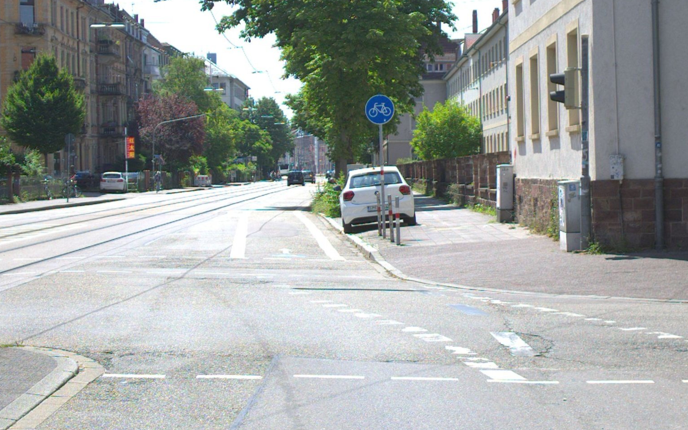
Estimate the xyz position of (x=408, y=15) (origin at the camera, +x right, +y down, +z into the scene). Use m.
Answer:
(2.15, -6.62, 51.33)

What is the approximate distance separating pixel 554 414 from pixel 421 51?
43.8m

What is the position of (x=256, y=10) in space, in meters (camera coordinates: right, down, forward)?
(-3.64, -8.47, 64.24)

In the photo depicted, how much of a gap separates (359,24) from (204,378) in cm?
4125

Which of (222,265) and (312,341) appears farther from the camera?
(222,265)

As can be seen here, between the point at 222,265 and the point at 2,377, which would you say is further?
the point at 222,265

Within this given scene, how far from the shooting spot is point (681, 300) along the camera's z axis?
18121 millimetres

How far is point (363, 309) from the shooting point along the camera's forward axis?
16.4 m

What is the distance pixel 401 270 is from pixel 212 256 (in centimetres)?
406

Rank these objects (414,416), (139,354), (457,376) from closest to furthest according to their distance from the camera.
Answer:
1. (414,416)
2. (457,376)
3. (139,354)

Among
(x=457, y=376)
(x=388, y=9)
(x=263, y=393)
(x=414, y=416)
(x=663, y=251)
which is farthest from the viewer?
(x=388, y=9)

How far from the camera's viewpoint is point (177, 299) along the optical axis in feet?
59.0

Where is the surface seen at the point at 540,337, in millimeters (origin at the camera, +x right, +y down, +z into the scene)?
(1760, 1092, 13856)

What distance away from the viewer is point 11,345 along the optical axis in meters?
12.8

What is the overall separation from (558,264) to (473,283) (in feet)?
6.49

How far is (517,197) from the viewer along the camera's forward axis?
34.6 metres

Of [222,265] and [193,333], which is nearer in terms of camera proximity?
[193,333]

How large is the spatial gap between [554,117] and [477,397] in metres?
19.7

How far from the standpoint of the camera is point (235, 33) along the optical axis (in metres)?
65.8

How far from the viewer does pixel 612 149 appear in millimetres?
23195

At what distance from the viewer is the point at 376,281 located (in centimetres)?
2153

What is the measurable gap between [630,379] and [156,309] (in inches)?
263

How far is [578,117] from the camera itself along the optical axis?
2655 cm
